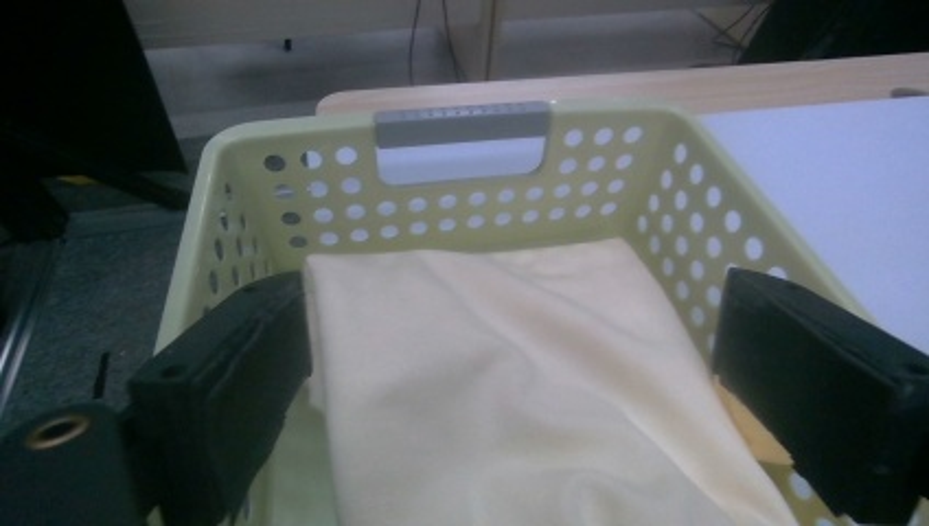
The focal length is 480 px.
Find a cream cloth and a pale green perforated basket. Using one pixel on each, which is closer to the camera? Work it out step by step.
Cream cloth: at (511, 386), depth ~ 16.8 cm
Pale green perforated basket: at (636, 180), depth ~ 24.8 cm
Comparison: 16.8 < 24.8
Closer: cream cloth
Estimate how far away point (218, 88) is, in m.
1.43
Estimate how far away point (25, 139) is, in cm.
93.3
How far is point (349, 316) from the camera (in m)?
0.17
